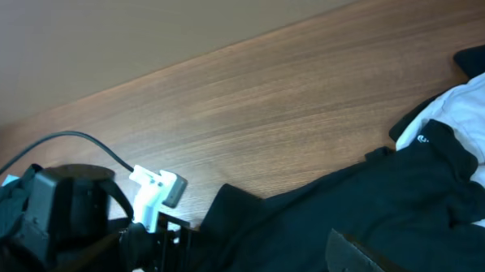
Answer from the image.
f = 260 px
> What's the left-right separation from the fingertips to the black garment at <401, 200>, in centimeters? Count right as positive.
21.7
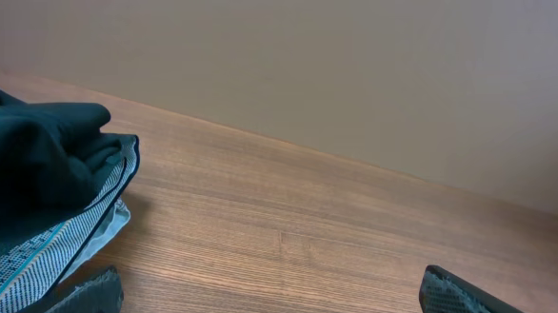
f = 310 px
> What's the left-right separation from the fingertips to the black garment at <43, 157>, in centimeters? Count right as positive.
-13.4
